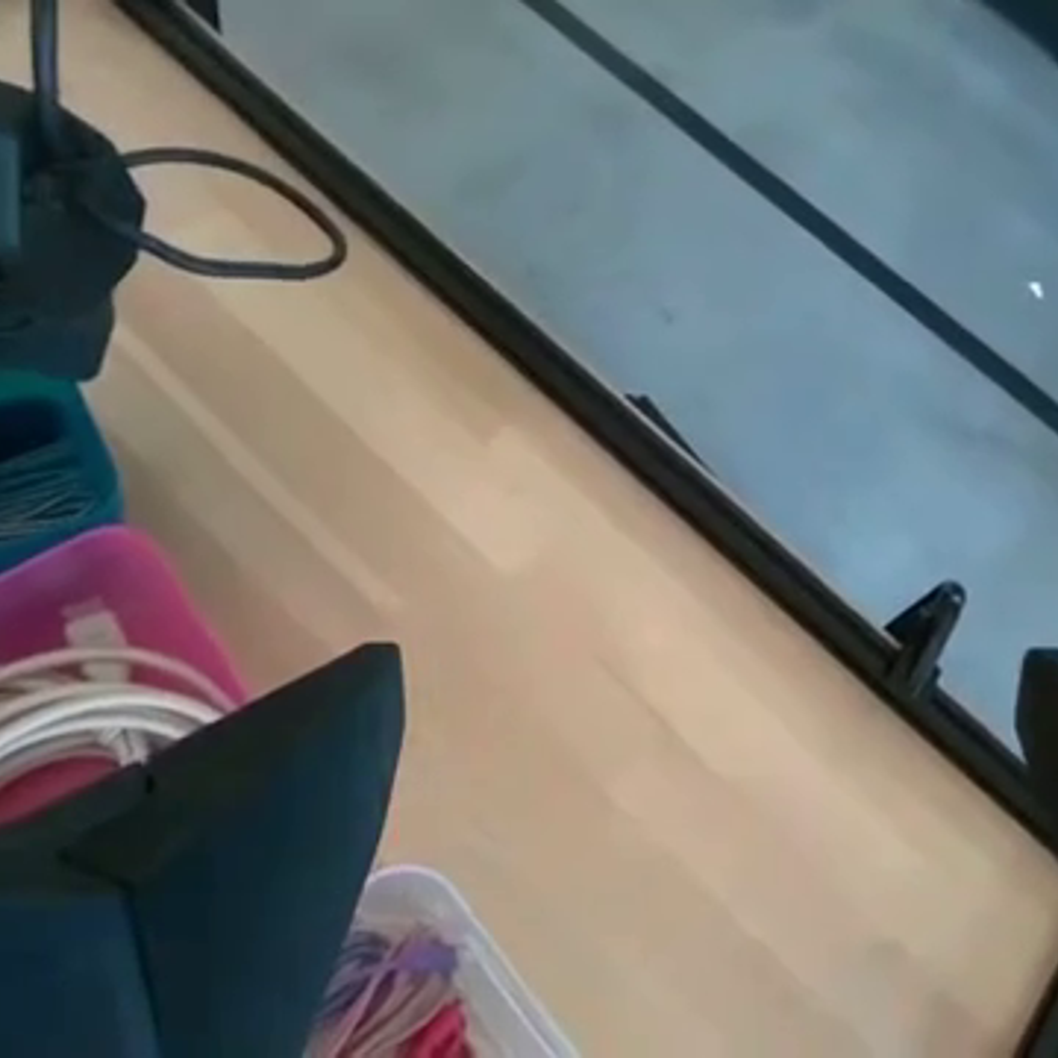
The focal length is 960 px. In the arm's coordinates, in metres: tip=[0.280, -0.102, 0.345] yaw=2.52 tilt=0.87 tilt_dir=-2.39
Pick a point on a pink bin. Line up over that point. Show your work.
Pink bin: at (101, 571)
Spot straight below the gripper: (477, 928)
Gap right in the image ≈ -0.171 m
Gap up in the image ≈ 0.137 m
Image right, in the arm's axes = (cos(yaw), sin(yaw)) = (cos(2.52), sin(2.52)) = (-0.813, 0.582)
Image up, in the arm's axes = (-sin(yaw), cos(yaw)) = (-0.582, -0.813)
Move = gap right × image right + gap up × image up = -0.171 × (-0.813, 0.582) + 0.137 × (-0.582, -0.813) = (0.059, -0.211) m
Goal = tip + move = (0.280, -0.102) + (0.059, -0.211) = (0.339, -0.313) m
Distance to move = √(0.059² + (-0.211)²) = 0.219 m
Lined up before the move (within 0.02 m)? 0.219 ≥ 0.02, so no
